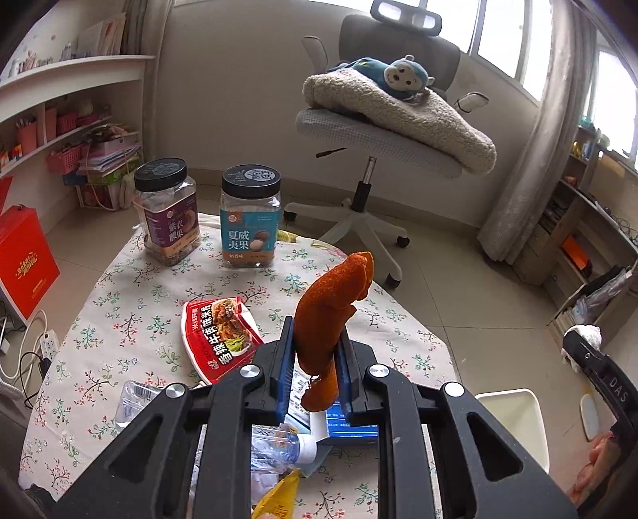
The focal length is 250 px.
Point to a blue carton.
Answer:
(351, 423)

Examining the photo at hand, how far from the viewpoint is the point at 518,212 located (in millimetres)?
962

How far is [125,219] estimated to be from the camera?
2.836 ft

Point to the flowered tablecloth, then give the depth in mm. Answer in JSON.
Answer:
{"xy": [120, 319], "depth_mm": 279}

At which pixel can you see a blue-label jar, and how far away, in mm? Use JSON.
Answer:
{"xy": [250, 220], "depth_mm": 357}

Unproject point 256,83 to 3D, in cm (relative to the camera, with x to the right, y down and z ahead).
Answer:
(-26.9, -83.9, 89.5)

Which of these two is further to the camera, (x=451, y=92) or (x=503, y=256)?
(x=503, y=256)

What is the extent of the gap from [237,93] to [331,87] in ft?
2.286

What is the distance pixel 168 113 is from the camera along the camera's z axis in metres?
0.923

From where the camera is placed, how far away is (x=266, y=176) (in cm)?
36.0

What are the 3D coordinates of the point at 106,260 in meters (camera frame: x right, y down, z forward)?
(-0.770, -0.013, 0.670)

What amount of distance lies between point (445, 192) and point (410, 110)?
91.9 centimetres

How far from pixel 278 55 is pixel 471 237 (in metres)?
1.536

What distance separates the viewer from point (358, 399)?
0.222 ft

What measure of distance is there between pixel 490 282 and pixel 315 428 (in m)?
1.268

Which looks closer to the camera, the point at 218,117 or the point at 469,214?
the point at 218,117

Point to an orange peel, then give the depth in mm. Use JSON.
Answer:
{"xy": [331, 319], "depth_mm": 92}

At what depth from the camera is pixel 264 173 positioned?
14.44 inches

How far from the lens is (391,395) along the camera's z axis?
0.209ft

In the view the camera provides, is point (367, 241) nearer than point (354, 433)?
No

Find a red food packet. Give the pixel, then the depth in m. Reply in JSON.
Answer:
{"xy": [219, 331], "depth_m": 0.266}

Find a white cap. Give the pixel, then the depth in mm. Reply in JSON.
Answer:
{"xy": [306, 448], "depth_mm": 174}

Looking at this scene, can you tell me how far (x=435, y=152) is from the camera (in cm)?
52.2
